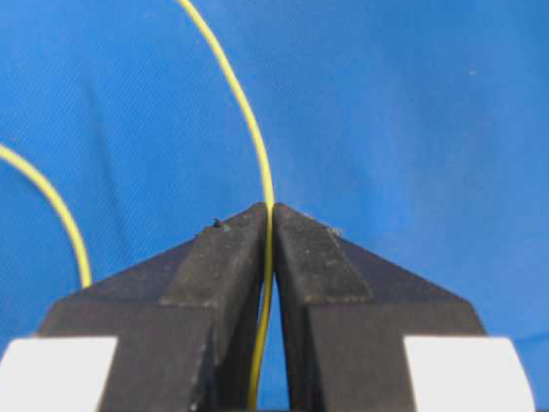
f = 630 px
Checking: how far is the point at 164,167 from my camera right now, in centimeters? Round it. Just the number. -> 23
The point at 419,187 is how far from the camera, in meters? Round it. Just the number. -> 0.26
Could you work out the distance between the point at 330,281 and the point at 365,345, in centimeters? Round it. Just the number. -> 2
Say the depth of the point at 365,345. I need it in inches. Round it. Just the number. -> 3
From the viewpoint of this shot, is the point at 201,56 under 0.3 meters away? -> yep
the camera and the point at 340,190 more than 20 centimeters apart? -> yep
